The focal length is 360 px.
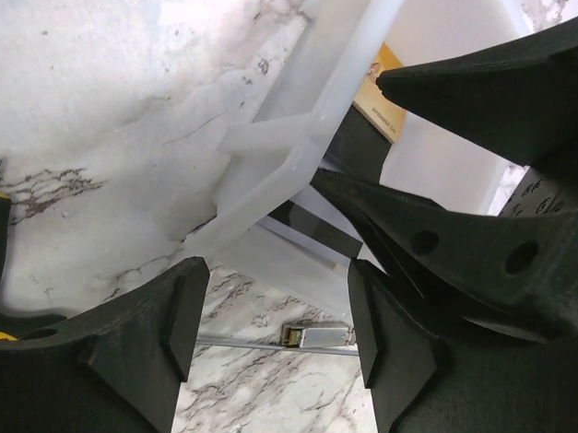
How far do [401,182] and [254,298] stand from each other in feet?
0.405

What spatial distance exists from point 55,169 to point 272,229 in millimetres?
103

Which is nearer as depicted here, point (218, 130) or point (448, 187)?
point (218, 130)

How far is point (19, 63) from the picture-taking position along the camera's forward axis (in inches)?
5.55

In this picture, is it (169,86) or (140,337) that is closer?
(140,337)

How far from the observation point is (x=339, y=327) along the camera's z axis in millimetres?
252

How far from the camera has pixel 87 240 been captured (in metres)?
0.161

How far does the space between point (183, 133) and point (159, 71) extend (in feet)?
0.097

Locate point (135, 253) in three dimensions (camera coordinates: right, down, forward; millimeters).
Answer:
(-73, 18, 173)

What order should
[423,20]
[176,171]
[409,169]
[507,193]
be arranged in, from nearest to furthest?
1. [176,171]
2. [423,20]
3. [409,169]
4. [507,193]

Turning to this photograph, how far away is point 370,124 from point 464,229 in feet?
0.496

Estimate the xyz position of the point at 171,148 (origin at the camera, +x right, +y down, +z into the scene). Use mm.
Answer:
(-57, -33, 176)

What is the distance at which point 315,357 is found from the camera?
245mm

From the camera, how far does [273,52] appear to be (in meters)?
0.199

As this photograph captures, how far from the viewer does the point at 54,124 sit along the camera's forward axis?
0.490ft

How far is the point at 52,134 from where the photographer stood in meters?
0.150

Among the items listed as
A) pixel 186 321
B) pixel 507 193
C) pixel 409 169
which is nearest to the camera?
pixel 186 321

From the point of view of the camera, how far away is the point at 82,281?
0.532 ft

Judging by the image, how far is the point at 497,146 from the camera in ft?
0.511

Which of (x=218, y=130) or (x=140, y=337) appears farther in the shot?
(x=218, y=130)

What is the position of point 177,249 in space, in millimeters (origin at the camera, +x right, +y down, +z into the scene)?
(-57, 17, 184)

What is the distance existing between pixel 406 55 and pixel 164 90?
0.517 ft

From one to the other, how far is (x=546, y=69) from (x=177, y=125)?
14.9 centimetres
